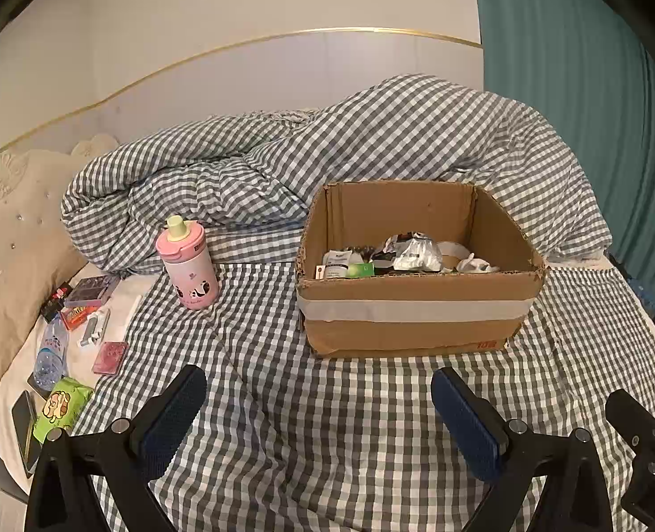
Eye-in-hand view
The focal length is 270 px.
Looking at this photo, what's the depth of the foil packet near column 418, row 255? 35.0 cm.
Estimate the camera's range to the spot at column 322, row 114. The spot at column 322, row 114 sits about 38.9 cm away.
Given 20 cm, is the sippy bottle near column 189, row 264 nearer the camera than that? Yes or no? No.
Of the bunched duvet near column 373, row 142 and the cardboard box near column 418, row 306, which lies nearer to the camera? The cardboard box is nearer.
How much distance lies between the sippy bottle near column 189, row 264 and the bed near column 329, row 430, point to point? 30.5 cm
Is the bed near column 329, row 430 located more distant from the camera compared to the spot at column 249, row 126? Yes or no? No.
